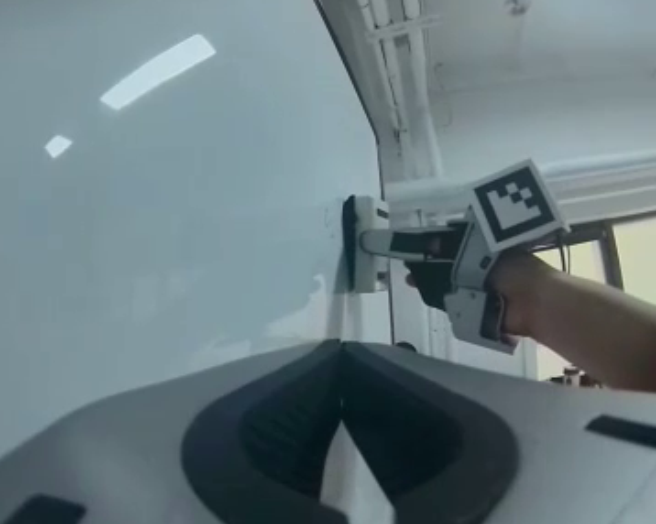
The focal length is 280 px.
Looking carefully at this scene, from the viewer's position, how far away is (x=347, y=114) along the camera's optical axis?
388 mm

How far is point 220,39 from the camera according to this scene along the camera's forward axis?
0.418 ft

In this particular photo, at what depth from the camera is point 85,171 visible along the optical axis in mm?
73

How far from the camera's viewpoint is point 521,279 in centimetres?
20.2

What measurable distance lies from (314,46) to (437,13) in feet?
7.159

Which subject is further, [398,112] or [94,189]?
[398,112]

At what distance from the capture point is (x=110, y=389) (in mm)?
82

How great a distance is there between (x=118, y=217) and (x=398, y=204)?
1.966 metres

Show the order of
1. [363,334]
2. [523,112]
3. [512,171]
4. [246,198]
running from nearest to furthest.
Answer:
[246,198] → [512,171] → [363,334] → [523,112]

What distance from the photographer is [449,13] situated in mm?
1463

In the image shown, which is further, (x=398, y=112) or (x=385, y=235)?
(x=398, y=112)

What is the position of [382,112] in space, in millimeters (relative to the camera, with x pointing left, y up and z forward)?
(-513, 1406, 2329)

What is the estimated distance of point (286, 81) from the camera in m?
0.207

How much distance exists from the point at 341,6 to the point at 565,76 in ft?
7.654

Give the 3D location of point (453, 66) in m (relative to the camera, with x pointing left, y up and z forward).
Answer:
(-1.190, 1.796, 2.025)

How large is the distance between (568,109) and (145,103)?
3107 millimetres

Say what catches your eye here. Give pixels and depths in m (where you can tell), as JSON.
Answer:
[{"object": "eraser", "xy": [354, 253], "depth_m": 0.317}, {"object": "board", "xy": [32, 193]}]

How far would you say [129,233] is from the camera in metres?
0.092
